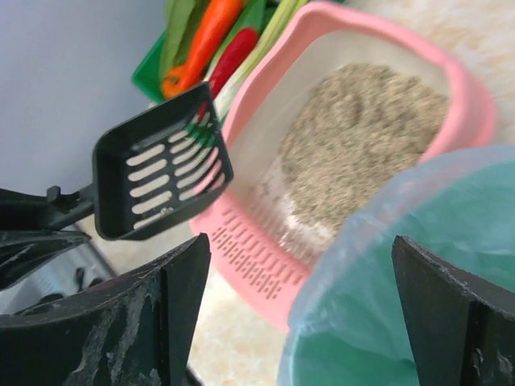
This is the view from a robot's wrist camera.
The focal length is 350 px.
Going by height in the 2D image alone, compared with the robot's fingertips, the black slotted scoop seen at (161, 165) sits higher.
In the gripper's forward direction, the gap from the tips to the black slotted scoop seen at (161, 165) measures 11.7 centimeters.
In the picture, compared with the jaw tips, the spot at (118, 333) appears lower.
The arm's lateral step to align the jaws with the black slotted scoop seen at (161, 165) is 11.4 centimeters to the left.
